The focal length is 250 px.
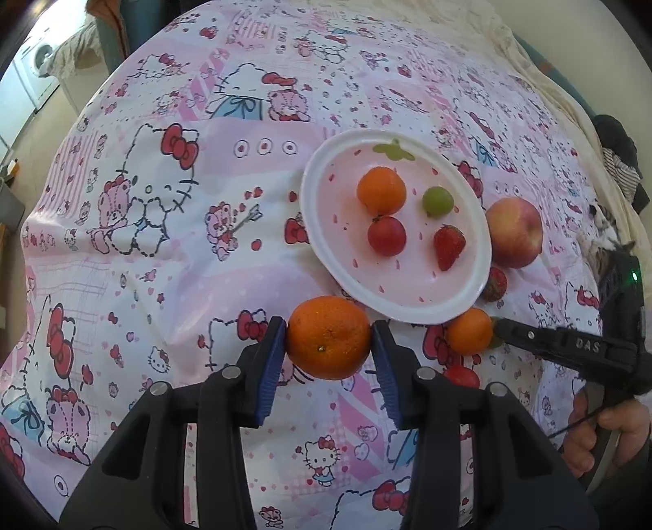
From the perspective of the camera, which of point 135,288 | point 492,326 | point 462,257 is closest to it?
point 135,288

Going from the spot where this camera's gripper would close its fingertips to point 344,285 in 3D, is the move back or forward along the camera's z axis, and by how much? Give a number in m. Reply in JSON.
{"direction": "forward", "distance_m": 0.039}

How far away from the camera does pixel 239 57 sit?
23.7cm

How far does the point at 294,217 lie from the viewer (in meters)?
0.198

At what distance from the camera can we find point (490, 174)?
275 millimetres

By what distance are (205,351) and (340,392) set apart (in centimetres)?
9.6

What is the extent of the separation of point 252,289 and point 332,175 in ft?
0.409

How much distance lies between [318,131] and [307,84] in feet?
0.301

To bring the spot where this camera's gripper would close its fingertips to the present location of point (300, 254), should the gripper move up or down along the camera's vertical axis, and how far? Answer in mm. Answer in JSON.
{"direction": "up", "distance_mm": 40}

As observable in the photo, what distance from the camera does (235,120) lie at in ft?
0.651

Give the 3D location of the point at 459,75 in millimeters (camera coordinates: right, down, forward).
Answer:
(276, -390, 363)

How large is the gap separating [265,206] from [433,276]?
16.3 centimetres

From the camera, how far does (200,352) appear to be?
13.7 cm

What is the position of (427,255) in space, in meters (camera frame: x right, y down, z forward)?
(0.096, -0.006, 0.228)

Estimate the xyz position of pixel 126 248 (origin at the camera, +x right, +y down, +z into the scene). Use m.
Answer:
(-0.155, -0.010, 0.148)

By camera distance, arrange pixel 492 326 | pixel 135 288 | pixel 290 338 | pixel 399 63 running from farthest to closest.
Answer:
pixel 399 63 → pixel 492 326 → pixel 135 288 → pixel 290 338

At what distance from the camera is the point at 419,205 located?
24.6 centimetres

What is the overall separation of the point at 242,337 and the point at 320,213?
0.363ft

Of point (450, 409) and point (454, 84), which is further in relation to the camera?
point (454, 84)

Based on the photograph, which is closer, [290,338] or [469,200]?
[290,338]

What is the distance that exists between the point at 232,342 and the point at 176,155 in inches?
6.49

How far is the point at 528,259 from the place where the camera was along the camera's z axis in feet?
0.677

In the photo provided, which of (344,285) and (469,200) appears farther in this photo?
(469,200)

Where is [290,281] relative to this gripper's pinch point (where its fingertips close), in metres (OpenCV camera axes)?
(-0.026, -0.021, 0.044)

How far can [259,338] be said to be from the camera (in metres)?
0.157

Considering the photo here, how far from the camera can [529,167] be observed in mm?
310

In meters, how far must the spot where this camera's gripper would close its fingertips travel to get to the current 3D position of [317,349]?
0.028
